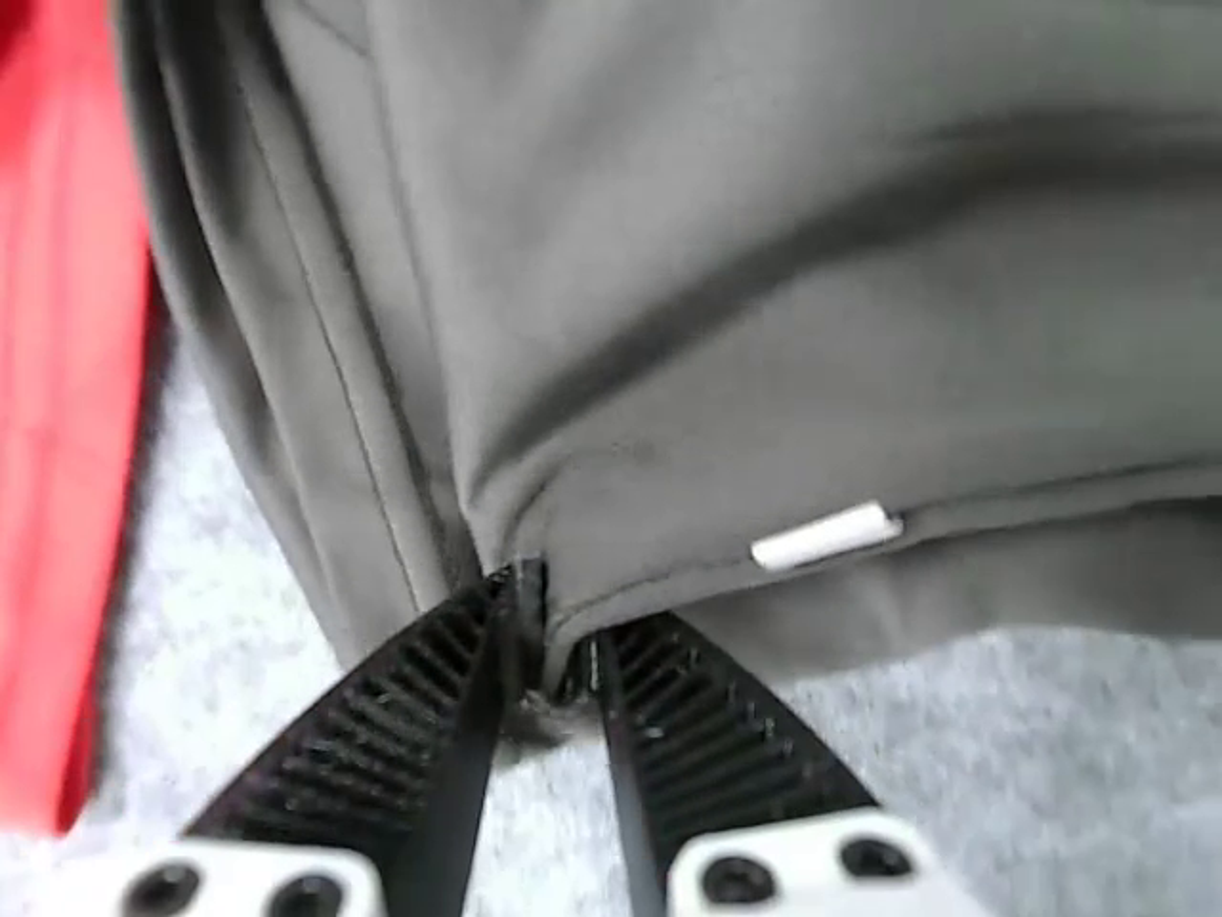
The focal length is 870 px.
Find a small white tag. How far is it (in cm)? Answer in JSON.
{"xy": [825, 539], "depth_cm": 13.4}
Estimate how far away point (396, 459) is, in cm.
14.9
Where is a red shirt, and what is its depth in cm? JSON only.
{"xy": [58, 383], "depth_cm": 13.1}
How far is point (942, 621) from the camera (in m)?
0.146
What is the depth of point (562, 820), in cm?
15.3
